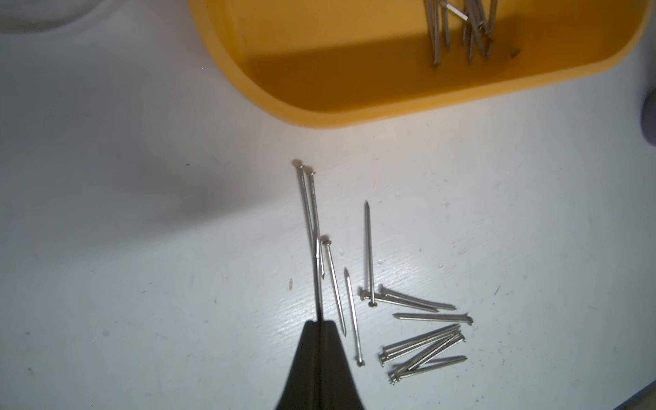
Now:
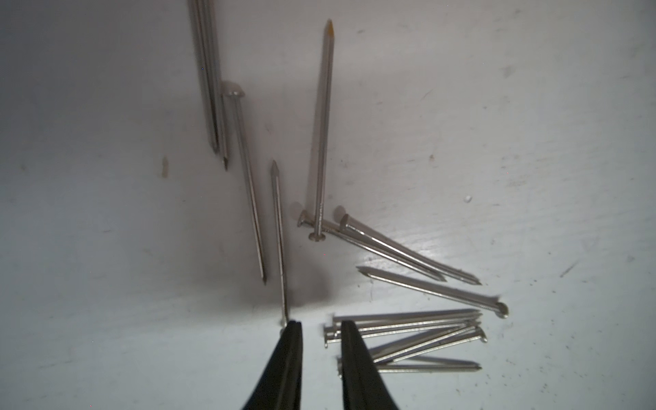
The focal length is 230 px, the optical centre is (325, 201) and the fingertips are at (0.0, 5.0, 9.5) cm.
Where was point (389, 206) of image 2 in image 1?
[403, 278]
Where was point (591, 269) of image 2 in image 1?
[508, 287]
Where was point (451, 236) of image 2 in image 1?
[436, 286]
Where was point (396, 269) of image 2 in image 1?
[412, 311]
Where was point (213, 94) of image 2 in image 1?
[316, 242]
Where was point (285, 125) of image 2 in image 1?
[350, 250]
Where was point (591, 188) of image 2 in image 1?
[497, 247]
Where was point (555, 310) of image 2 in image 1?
[497, 314]
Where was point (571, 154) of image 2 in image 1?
[483, 234]
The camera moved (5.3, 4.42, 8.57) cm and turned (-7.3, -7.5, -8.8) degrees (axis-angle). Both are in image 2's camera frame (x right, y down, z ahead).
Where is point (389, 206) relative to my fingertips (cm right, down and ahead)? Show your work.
Match in image 1: (403, 278)
Lens distortion: small, but non-square pixels can throw off triangulation
Estimated depth ≈ 9.9 cm
Right of the camera = (x - centre x) * depth / focal length = (389 - 325) * 9.9 / 230 = 2.8 cm
Down from the camera = (y - centre y) * depth / focal length = (206 - 201) * 9.9 / 230 = 0.2 cm
Offset = (right, down, depth) - fingertips = (2.8, 0.2, 9.9) - (0.0, 5.0, 9.5) = (2.8, -4.8, 0.4) cm
Would closing now pinch that exact spot? no
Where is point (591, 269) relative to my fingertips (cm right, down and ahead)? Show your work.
Match in image 1: (508, 287)
Lens distortion: small
Corrected for the turn = (508, 287) rotated by (7.3, 7.5, 8.8) degrees = (537, 294)
Disparity in x = 537 - 591 = -54 px
Pixels from centre = 537 - 325 = 212 px
Depth = (focal length * move right - pixels from centre * move ahead) / disparity = (230 * 5.3 - 212 * 8.57) / (-54) = (1219 - 1816.84) / (-54) = -597.84 / (-54) = 11.1 cm
Right of the camera ≈ 12.9 cm
Down from the camera ≈ 3.1 cm
Offset = (right, down, depth) - fingertips = (12.9, 3.1, 11.1) - (0.0, 5.0, 9.5) = (12.9, -1.9, 1.6) cm
Would closing now pinch that exact spot? no
